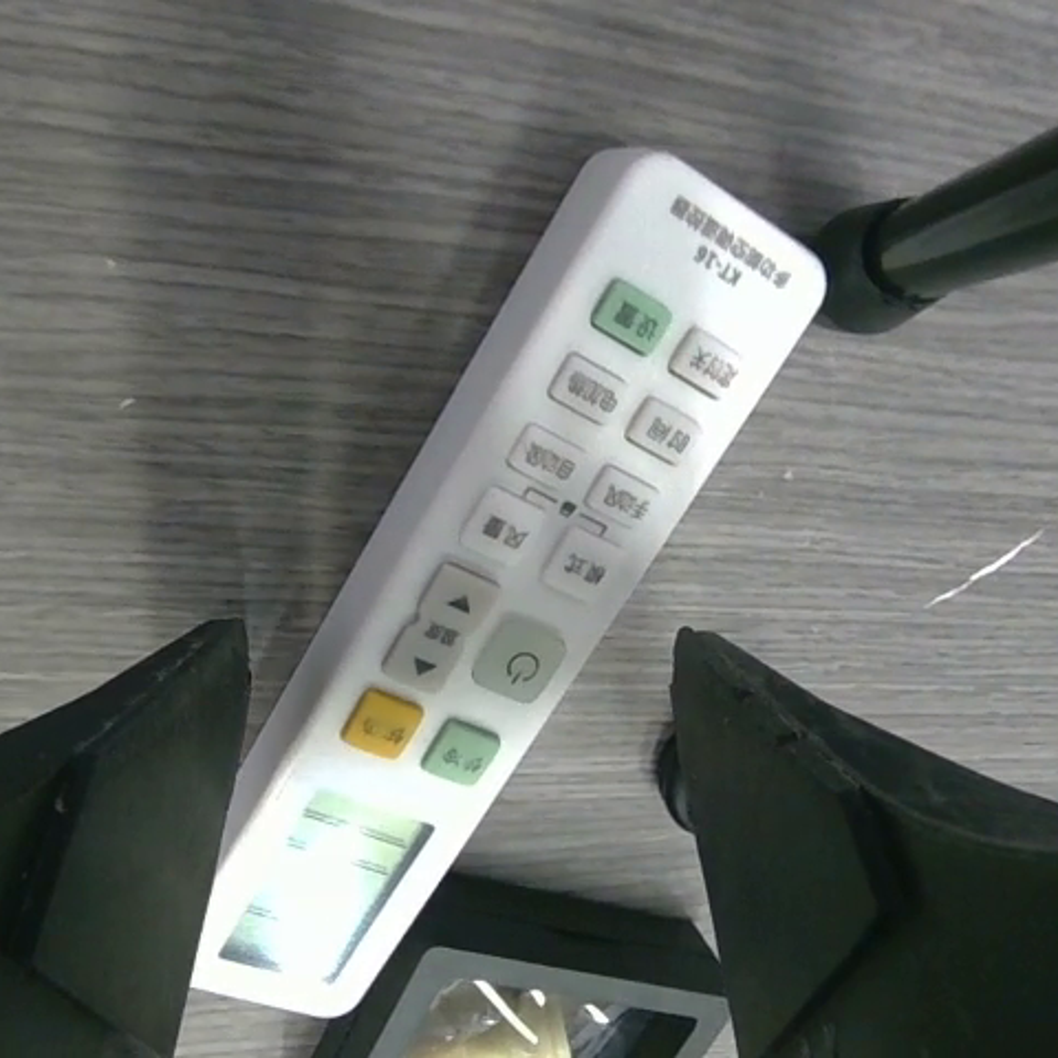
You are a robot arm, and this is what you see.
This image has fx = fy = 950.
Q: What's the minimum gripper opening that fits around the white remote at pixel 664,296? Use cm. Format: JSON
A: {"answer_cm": 3.7}
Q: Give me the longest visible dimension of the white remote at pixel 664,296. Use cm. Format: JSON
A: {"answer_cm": 14.8}
